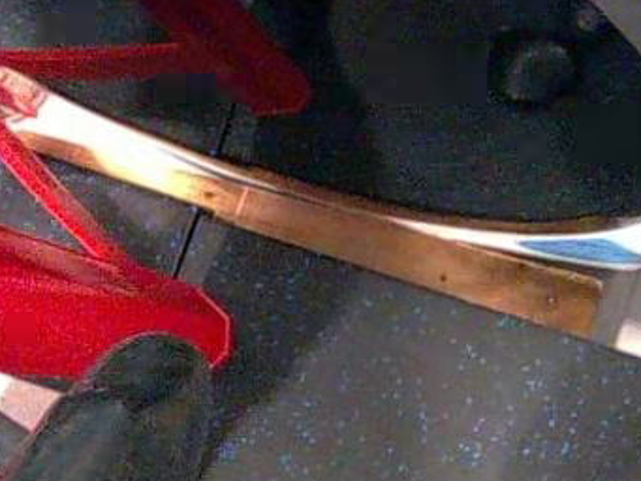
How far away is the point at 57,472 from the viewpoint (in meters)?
0.06

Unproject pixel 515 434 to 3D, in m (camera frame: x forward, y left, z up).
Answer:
(0.604, -0.160, -0.159)

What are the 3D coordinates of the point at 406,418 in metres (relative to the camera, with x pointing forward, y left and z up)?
(0.620, -0.072, -0.148)

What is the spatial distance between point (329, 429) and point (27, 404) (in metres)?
0.27

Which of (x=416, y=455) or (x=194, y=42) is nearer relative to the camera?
(x=194, y=42)

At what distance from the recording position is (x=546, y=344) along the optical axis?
2.020 ft

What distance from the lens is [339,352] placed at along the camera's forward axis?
0.64 meters

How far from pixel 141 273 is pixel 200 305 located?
2.52 inches

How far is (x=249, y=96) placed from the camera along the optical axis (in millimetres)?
557

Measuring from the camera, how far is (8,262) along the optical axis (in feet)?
1.46

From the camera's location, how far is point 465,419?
61.2cm

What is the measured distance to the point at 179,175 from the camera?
0.77 m

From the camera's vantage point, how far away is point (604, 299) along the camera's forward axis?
2.298 feet

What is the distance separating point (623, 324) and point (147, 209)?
0.49 metres

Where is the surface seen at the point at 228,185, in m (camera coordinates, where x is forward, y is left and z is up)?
(0.761, 0.090, 0.054)

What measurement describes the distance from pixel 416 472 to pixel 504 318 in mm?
147

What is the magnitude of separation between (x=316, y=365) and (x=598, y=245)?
0.25 meters

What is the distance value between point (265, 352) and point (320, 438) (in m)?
0.09

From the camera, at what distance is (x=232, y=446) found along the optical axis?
639 mm

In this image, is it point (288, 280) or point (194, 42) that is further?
point (288, 280)
